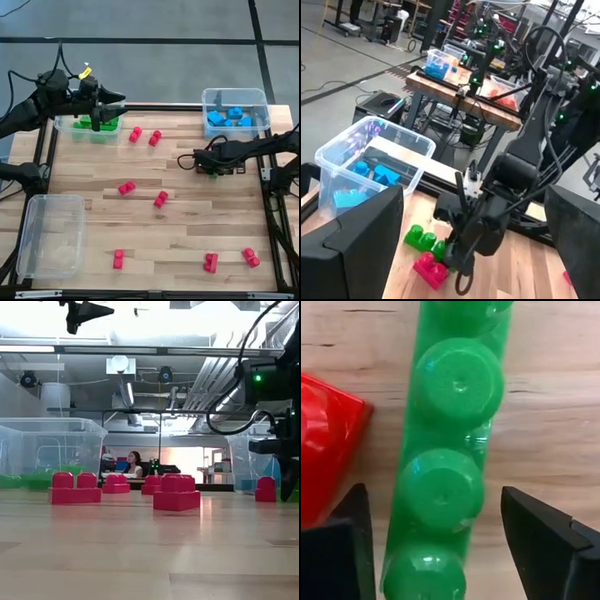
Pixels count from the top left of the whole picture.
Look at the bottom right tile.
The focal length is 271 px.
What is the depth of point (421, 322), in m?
0.085
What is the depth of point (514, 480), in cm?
11.9
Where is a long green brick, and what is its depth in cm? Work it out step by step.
Pixel: (448, 450)
Edges: (401, 443), (486, 455)
Span in the image = √((486 − 401)² + (455 − 443)²) = 86 px
Real span ≈ 2.9 cm
Distance = focal length × real span ÷ span in the image = 271 × 2.9 ÷ 86 = 9.1 cm
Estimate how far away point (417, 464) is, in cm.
8.2
